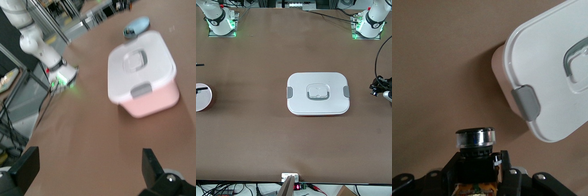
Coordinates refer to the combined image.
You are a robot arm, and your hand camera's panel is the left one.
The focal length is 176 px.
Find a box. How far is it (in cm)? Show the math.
Position in the image: (143, 73)
Endpoints: (108, 87), (175, 63)
Apparent span = √((175 − 108)² + (87 − 63)²) = 71 px
Real span ≈ 23.8 cm
Distance = focal length × real span ÷ apparent span = 176 × 23.8 ÷ 71 = 59.0 cm
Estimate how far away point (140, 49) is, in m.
0.692
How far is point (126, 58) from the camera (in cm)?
70.1
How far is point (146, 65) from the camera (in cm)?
60.6
